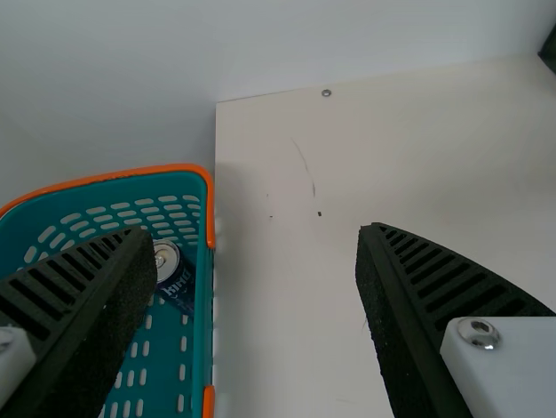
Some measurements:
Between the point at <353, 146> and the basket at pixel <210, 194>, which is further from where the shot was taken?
the point at <353, 146>
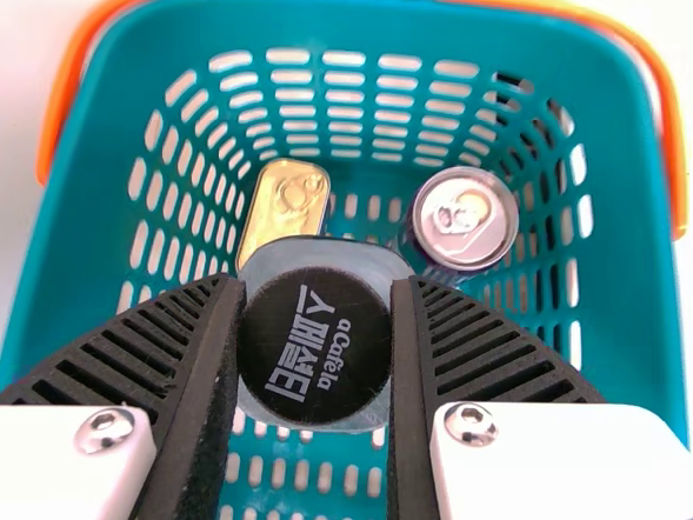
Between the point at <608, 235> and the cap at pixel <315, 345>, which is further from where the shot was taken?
the point at <608, 235>
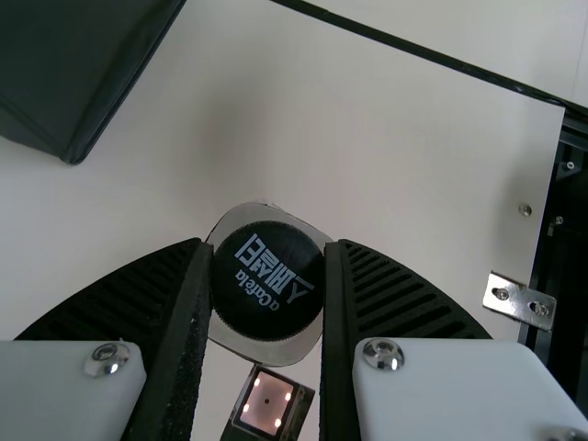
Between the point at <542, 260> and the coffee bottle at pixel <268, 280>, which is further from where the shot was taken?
the point at <542, 260>
